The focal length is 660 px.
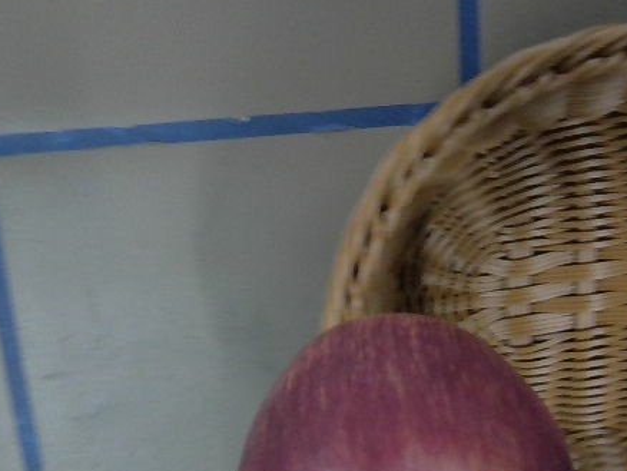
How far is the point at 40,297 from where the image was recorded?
1.102ft

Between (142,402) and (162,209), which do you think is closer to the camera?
(162,209)

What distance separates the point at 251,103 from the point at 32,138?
104 millimetres

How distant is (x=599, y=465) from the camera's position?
0.32 m

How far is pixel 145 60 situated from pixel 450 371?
0.23 m

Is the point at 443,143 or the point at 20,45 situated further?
the point at 20,45

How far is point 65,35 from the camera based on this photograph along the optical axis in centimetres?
30.9

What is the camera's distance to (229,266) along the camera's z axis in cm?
33.1

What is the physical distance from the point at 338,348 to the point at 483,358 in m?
0.03

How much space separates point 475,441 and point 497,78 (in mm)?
163

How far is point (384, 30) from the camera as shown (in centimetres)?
30.5

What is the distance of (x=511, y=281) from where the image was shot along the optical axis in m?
0.32

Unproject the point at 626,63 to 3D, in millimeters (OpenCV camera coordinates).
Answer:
(118, -65, 245)

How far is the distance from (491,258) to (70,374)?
222 millimetres

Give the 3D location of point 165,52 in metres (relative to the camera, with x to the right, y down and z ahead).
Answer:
(-0.067, -0.084, 0.310)

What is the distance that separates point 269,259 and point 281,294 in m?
0.02

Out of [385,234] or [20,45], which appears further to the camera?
[20,45]

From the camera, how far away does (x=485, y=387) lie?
12.9 centimetres

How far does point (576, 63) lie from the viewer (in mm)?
244

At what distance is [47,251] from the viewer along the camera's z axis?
1.086 feet

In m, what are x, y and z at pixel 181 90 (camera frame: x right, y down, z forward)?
(-0.061, -0.067, 0.313)

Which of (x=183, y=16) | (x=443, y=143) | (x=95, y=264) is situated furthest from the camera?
(x=95, y=264)

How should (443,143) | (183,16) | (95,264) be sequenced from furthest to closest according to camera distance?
(95,264)
(183,16)
(443,143)
